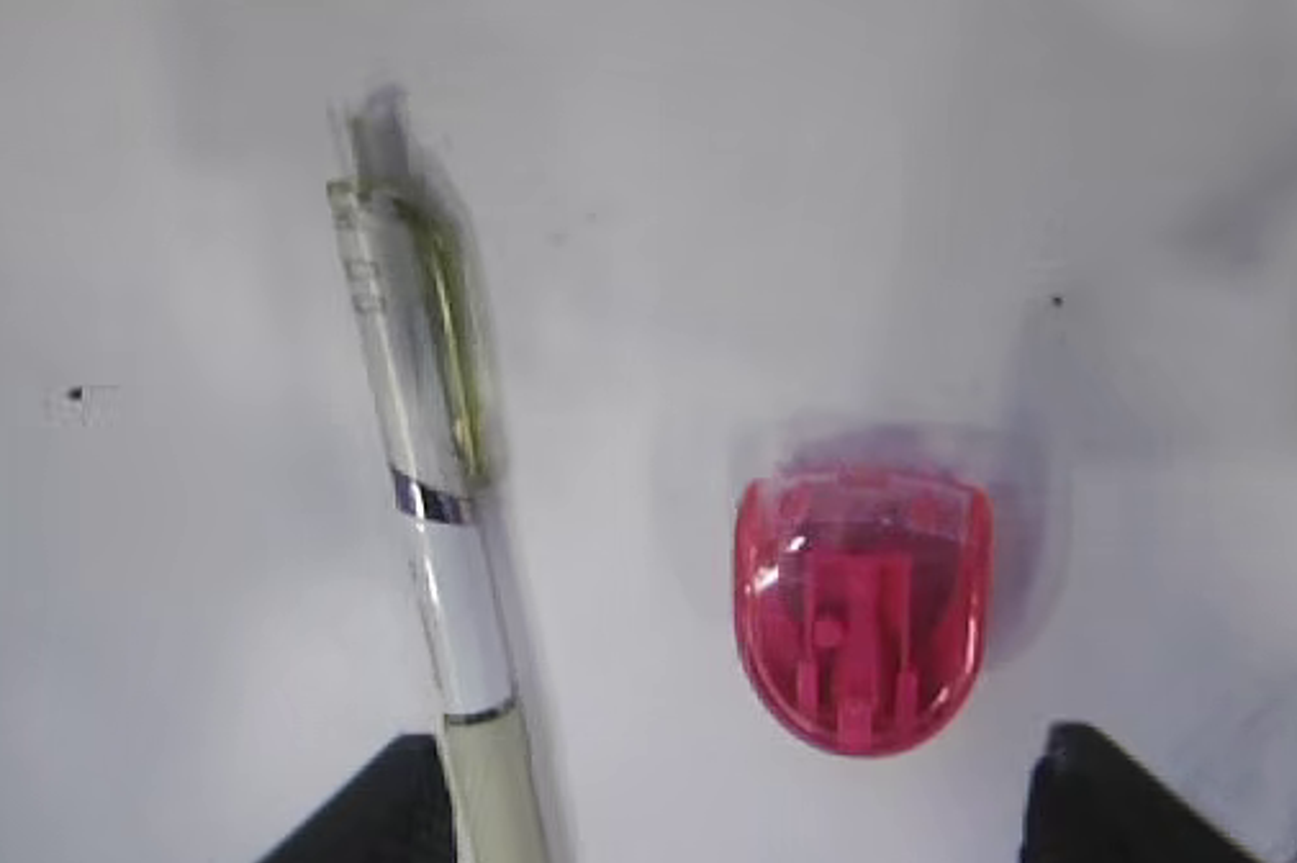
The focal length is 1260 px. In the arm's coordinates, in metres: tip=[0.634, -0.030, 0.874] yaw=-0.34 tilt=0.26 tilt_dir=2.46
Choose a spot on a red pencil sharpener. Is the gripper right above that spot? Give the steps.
Red pencil sharpener: at (866, 563)
Where the gripper would land: (824, 540)
Offset right in the image ≈ 0.005 m
Offset up in the image ≈ -0.003 m
Image right, in the arm's axes = (cos(yaw), sin(yaw)) = (cos(-0.34), sin(-0.34)) = (0.943, -0.333)
Image up, in the arm's axes = (-sin(yaw), cos(yaw)) = (0.333, 0.943)
Move = offset right × image right + offset up × image up = 0.005 × (0.943, -0.333) + (-0.003) × (0.333, 0.943) = (0.004, -0.004) m
New position = tip + move = (0.634, -0.030) + (0.004, -0.004) = (0.638, -0.034) m
Length of the move = √(0.004² + (-0.004)²) = 0.006 m
Lined up (within 0.02 m)? 0.006 < 0.02, so yes
